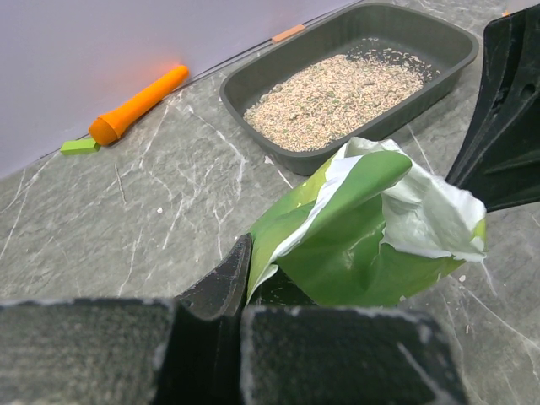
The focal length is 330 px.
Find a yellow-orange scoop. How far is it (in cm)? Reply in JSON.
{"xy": [107, 128], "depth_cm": 58.0}
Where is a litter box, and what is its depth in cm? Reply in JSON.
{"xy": [374, 25], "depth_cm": 60.1}
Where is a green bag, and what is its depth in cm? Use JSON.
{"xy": [374, 228], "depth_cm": 16.7}
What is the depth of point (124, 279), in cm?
43.1
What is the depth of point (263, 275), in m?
0.10
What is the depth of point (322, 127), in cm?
50.8
